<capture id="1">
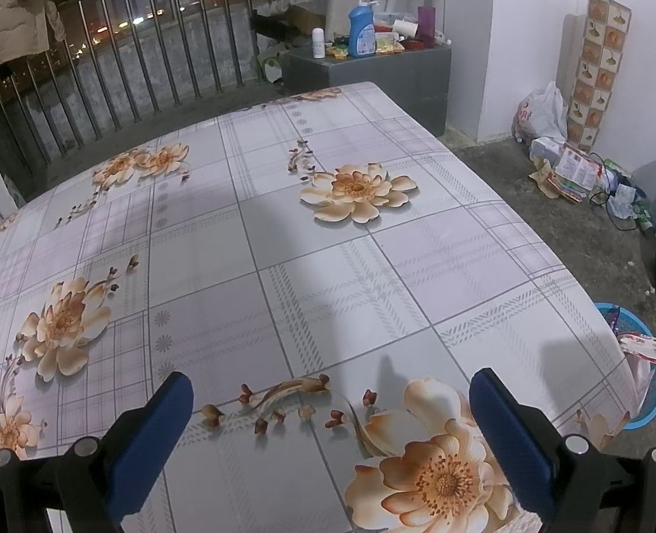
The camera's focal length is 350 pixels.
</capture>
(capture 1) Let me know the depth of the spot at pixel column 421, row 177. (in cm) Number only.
34.7
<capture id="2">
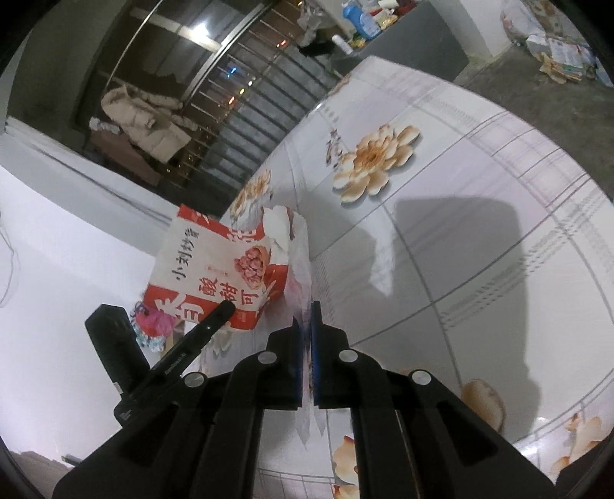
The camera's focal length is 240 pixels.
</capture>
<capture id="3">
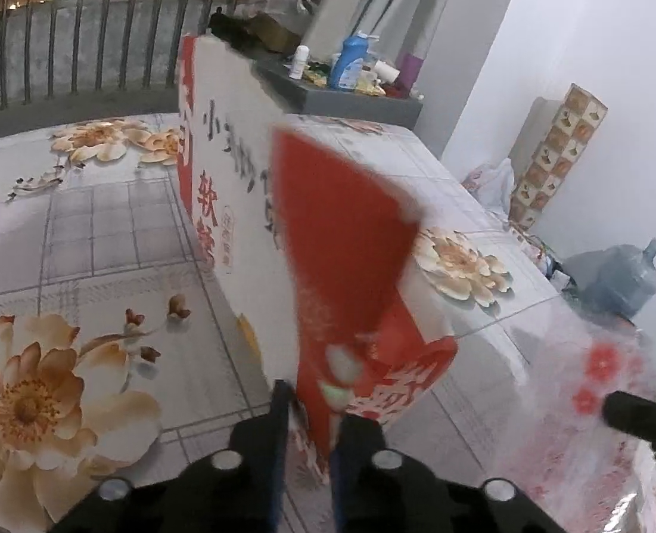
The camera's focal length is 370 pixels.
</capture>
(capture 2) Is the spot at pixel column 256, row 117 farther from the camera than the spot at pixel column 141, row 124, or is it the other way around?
spot at pixel column 256, row 117
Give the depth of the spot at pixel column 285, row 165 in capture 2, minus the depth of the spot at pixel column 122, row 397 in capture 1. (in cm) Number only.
19.5
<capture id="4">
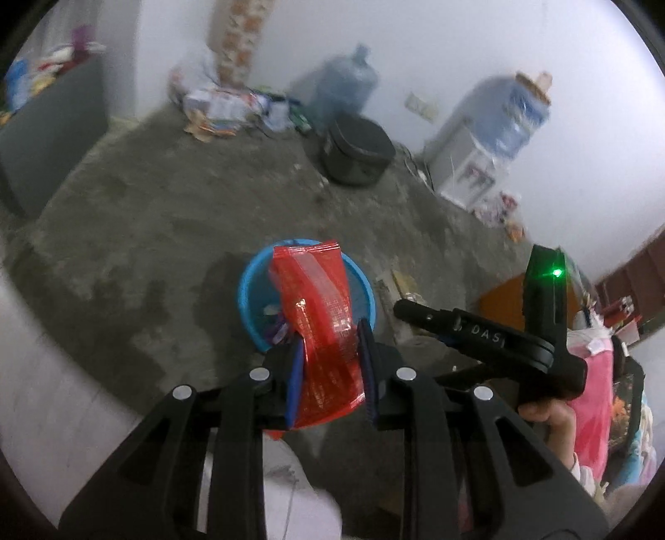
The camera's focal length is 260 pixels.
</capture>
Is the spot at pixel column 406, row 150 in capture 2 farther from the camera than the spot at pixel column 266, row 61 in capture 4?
nope
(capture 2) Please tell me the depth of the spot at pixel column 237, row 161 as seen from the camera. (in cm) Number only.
237.2
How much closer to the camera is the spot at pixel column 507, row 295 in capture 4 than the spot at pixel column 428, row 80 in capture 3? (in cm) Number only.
51.6
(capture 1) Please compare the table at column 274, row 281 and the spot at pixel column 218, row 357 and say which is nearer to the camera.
spot at pixel column 218, row 357
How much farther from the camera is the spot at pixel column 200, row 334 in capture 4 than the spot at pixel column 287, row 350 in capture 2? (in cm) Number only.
45.7
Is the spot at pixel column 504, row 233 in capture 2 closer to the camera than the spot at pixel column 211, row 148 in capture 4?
yep
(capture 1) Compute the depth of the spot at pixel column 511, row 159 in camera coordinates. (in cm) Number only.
124.1
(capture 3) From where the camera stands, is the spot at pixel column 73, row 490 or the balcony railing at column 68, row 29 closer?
spot at pixel column 73, row 490
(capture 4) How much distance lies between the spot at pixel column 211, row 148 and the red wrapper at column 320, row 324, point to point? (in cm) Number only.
98.3
